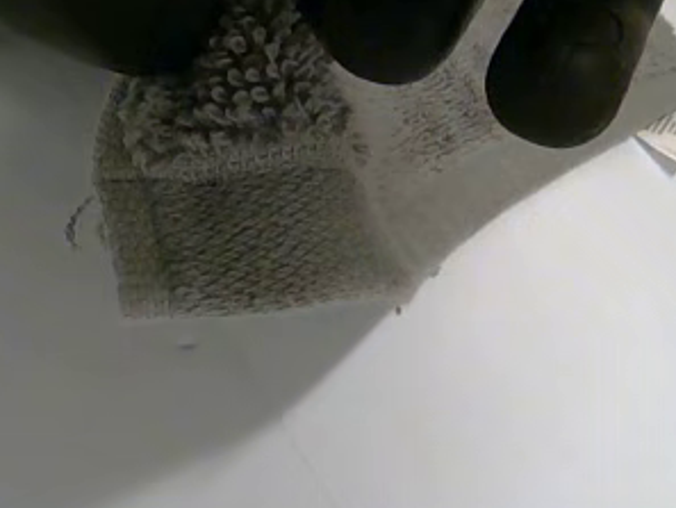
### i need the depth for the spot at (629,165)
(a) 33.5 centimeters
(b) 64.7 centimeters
a

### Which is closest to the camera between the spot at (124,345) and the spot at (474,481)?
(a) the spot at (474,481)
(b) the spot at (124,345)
b

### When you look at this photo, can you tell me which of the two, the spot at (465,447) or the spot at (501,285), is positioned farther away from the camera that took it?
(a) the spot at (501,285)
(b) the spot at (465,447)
a

